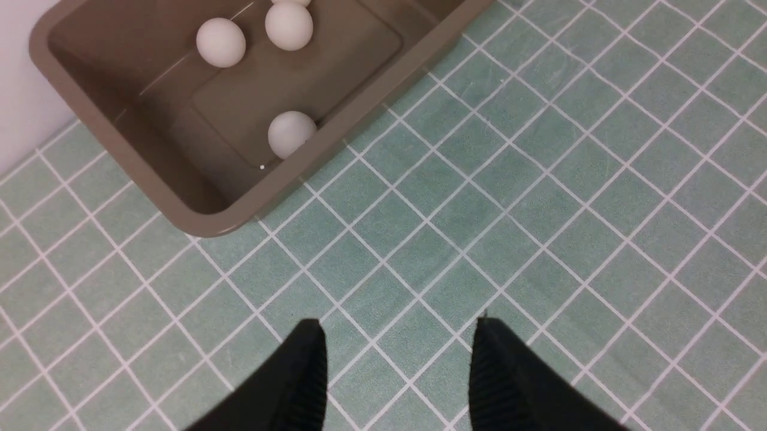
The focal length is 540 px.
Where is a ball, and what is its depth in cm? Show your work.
Pixel: (219, 33)
Edges: (196, 43), (245, 43)
Span in pixels = 245 - 196 = 49 px
Real span ≈ 3.8 cm
Distance = focal length × real span / span in pixels = 540 × 3.8 / 49 = 41.9 cm
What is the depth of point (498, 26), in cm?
47.2
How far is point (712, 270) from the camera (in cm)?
39.6
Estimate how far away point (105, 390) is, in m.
0.397
